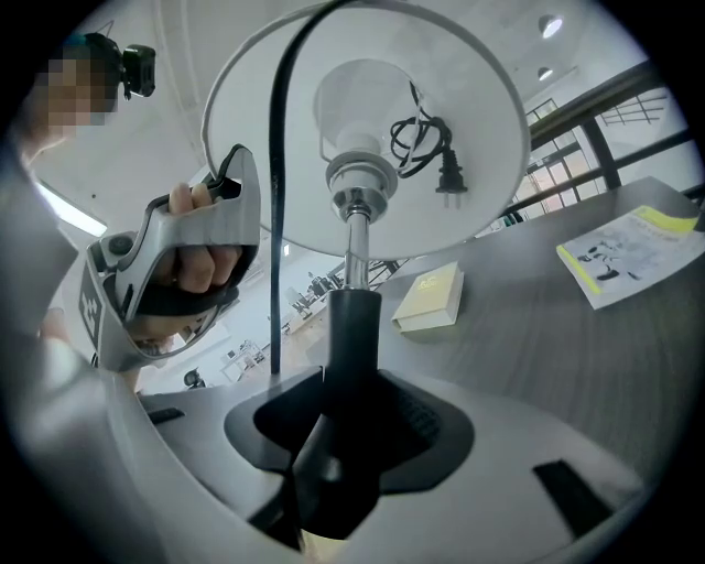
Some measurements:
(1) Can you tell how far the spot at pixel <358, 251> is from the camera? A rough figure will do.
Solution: 9 cm
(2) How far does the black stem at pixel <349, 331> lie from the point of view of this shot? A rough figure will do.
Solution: 8 cm
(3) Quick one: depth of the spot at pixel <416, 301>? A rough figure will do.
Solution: 41 cm
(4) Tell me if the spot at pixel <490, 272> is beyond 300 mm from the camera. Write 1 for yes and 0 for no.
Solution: 1
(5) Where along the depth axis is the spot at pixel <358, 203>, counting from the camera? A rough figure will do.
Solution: 10 cm
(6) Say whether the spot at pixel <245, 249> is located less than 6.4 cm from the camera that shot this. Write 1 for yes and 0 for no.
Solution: 0
